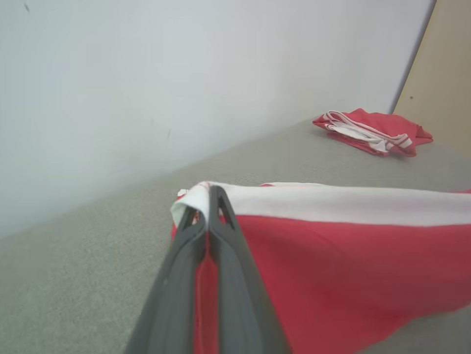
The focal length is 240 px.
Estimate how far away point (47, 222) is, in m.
0.333
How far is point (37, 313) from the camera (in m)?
0.210
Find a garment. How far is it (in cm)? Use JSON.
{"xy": [381, 133], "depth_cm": 42.9}
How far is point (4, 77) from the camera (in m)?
0.343
